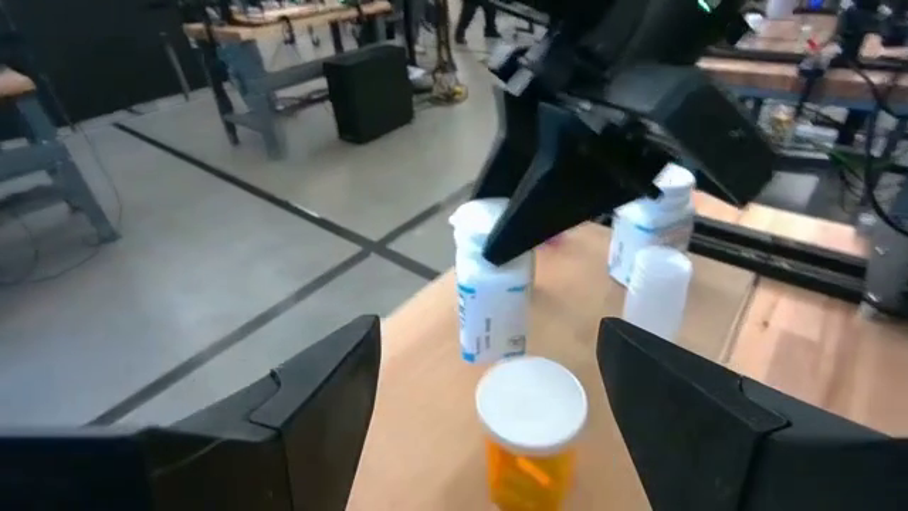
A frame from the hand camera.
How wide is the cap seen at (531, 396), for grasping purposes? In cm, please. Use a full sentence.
The breadth of the cap seen at (531, 396) is about 4.4 cm.
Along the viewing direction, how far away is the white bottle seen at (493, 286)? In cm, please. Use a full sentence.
The camera sees the white bottle seen at (493, 286) at a depth of 23.4 cm.
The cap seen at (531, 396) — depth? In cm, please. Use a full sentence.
The cap seen at (531, 396) lies at roughly 19.0 cm from the camera.
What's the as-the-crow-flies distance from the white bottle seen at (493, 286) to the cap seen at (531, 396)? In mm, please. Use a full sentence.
The actual distance between the white bottle seen at (493, 286) and the cap seen at (531, 396) is close to 63 mm.
